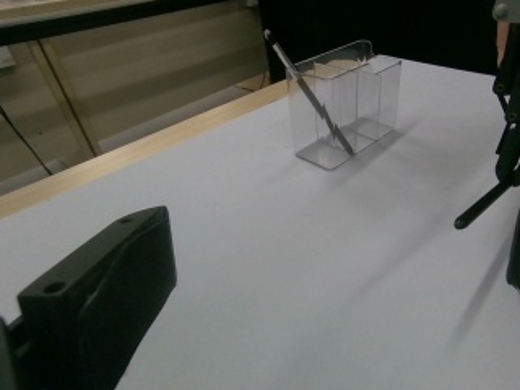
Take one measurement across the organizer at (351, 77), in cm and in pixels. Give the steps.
Physical span ≈ 13.2 cm
Opposite edges: (344, 46), (344, 161)
Span in pixels = 161 - 46 = 115 px
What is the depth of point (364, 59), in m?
0.412
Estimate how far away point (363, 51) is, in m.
0.412
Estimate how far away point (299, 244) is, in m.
0.295
